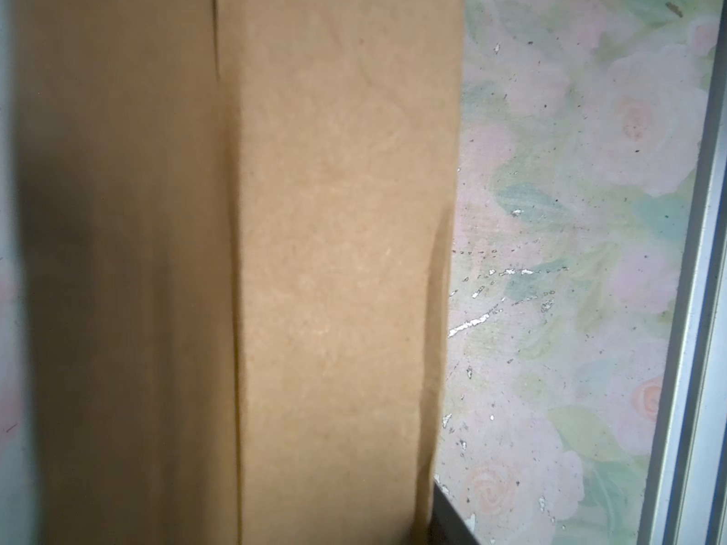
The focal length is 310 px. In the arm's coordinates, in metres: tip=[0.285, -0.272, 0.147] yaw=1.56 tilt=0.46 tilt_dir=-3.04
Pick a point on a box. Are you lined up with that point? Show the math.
Box: at (331, 280)
Where the gripper would land: (337, 365)
Gap right in the picture ≈ 0.002 m
Gap up in the picture ≈ 0.054 m
Picture right, in the arm's axes = (cos(yaw), sin(yaw)) = (cos(1.56), sin(1.56)) = (0.011, 1.000)
Picture up, in the arm's axes = (-sin(yaw), cos(yaw)) = (-1.000, 0.011)
Move = gap right * picture right + gap up * picture up = 0.002 * (0.011, 1.000) + 0.054 * (-1.000, 0.011) = (-0.054, 0.003) m
New position = tip + move = (0.285, -0.272) + (-0.054, 0.003) = (0.231, -0.269) m
Length of the move = sqrt((-0.054)^2 + 0.003^2) = 0.054 m
Lined up (within 0.02 m)? 0.054 >= 0.02, so no
